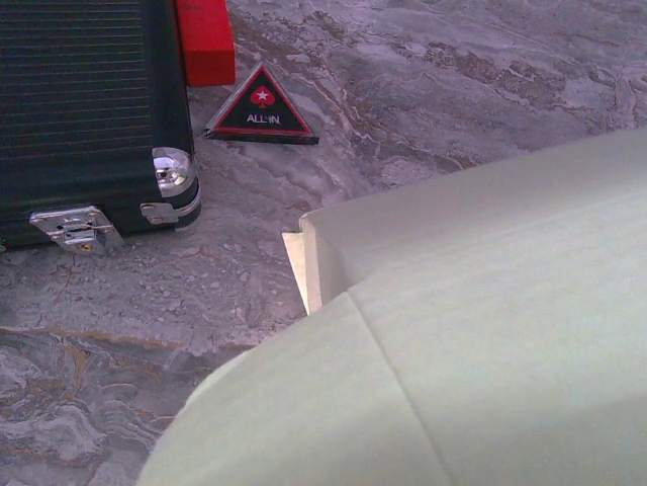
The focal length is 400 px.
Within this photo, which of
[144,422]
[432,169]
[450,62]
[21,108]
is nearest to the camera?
[21,108]

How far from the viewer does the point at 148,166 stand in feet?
0.525

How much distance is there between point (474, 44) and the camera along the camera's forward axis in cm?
31.8

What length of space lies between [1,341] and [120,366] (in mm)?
55

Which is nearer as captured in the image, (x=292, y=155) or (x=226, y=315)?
(x=226, y=315)

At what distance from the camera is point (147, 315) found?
7.88 inches

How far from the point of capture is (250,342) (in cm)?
20.5

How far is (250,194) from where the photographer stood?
23.4 centimetres

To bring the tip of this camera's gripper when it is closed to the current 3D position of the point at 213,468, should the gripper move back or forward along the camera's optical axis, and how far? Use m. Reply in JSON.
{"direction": "back", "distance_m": 0.037}

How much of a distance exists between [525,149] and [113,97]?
0.867ft

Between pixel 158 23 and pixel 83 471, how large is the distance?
20.7 centimetres

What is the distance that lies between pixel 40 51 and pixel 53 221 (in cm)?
7.3

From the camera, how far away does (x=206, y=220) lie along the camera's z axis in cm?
22.4

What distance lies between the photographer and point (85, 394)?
0.600 feet

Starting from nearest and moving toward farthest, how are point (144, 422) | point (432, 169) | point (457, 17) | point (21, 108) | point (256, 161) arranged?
point (21, 108)
point (144, 422)
point (256, 161)
point (432, 169)
point (457, 17)

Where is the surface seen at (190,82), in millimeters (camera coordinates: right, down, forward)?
(-87, -101, 247)

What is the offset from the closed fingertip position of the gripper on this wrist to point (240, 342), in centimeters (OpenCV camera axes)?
(-4.7, 1.6, 11.1)

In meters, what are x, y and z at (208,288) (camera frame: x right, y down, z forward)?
(-0.064, 0.024, 0.211)

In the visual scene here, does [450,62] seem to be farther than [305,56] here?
Yes

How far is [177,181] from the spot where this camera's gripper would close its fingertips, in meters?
0.115

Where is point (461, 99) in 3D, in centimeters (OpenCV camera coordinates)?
(9.9, -10.7, 29.3)

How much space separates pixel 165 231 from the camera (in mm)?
216

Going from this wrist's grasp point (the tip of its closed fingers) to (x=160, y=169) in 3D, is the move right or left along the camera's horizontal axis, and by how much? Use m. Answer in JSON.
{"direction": "left", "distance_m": 0.070}

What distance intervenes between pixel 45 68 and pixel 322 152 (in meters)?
0.146

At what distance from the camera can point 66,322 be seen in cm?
19.2

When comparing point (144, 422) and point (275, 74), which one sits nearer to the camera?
point (144, 422)
